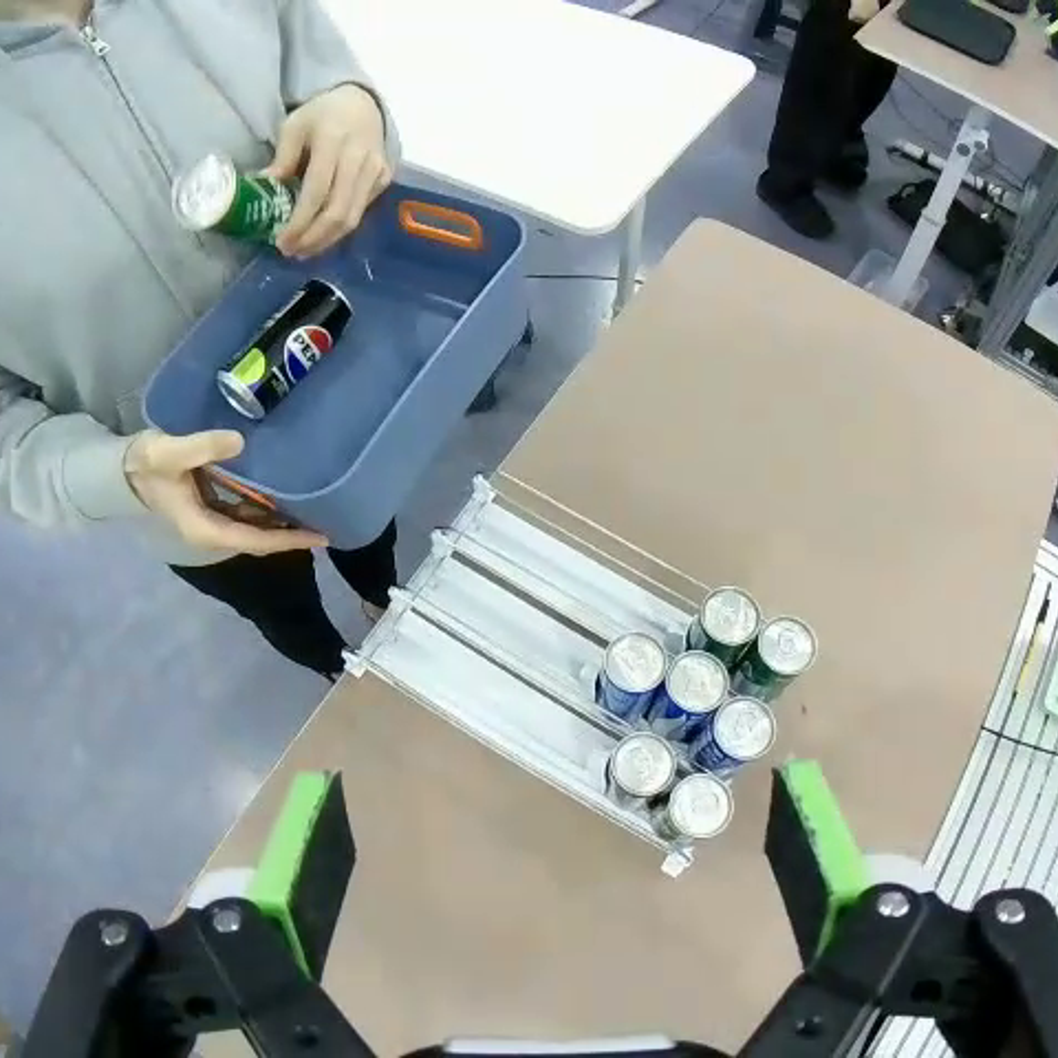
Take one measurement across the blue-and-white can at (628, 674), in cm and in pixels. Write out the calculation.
Physical size ≈ 4.7 cm
Edge pixels: (605, 663), (657, 687)
Size in the image = √((657 − 605)² + (687 − 663)²) = 57 px
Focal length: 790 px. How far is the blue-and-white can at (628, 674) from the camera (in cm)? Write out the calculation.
Depth = focal length × physical size ÷ size in the image = 790 × 4.7 ÷ 57 = 65.1 cm
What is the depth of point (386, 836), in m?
0.70
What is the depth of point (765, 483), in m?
0.87
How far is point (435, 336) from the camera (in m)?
0.67
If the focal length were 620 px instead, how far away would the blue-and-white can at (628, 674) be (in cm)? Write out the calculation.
Depth = focal length × physical size ÷ size in the image = 620 × 4.7 ÷ 57 = 51.1 cm
